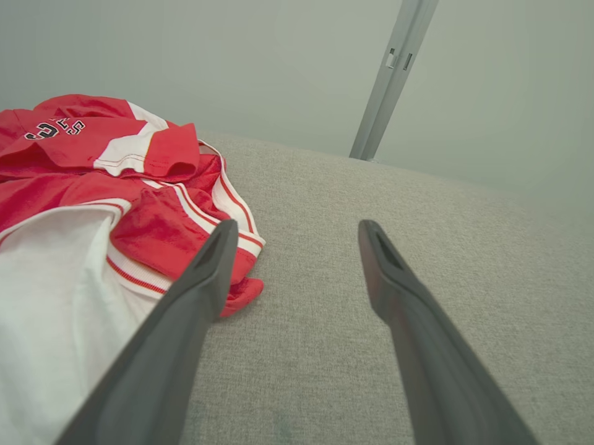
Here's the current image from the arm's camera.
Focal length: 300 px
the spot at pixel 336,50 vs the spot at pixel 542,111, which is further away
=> spot at pixel 542,111
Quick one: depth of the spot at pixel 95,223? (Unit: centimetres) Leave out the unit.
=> 14
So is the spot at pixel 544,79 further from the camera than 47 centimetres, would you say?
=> Yes.
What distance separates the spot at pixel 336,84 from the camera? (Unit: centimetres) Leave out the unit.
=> 67
